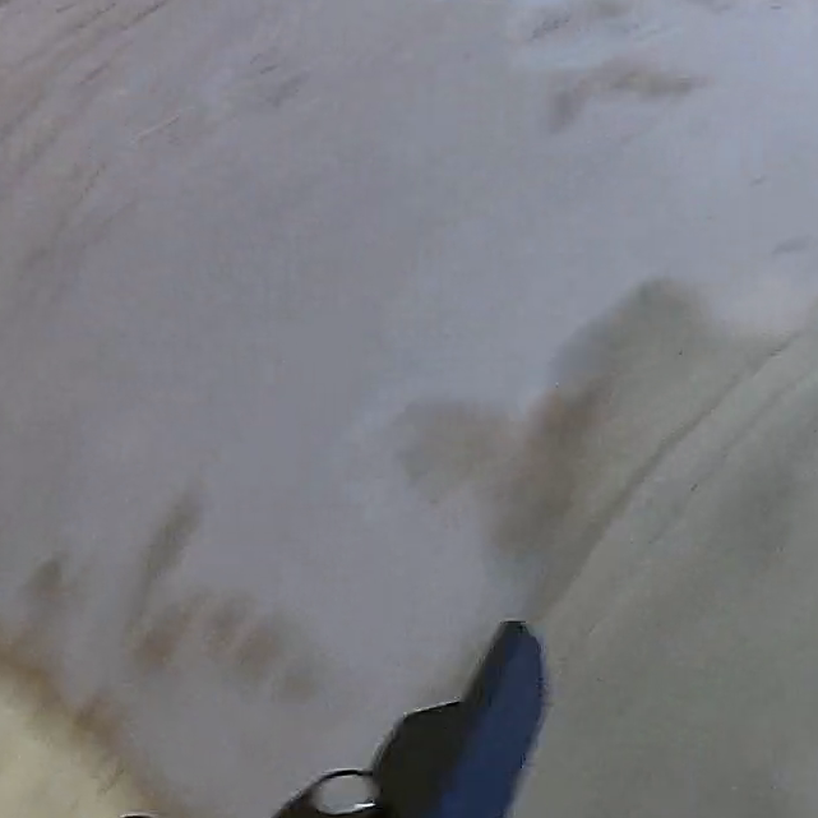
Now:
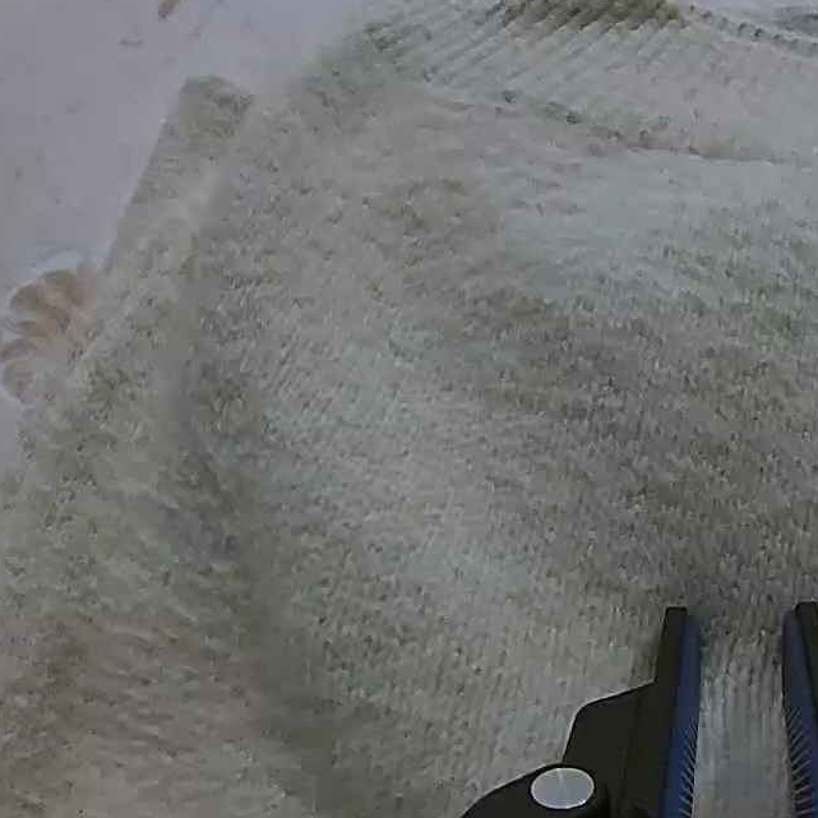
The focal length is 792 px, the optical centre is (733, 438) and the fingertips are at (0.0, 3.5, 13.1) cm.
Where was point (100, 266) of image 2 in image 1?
[517, 428]
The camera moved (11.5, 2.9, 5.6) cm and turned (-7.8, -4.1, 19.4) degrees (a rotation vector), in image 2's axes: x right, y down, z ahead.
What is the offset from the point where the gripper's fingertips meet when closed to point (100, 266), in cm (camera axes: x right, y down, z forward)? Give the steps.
In image 1: (517, 428)
Lens distortion: too large to triangulate
Estimated depth ≈ 15.0 cm
Right of the camera ≈ -16.2 cm
Down from the camera ≈ -4.4 cm
Offset = (right, down, depth) - fingertips = (-16.2, -4.4, 15.0) - (0.0, 3.5, 13.1) = (-16.2, -7.9, 1.9) cm
Would the fingertips close on that exact spot? no
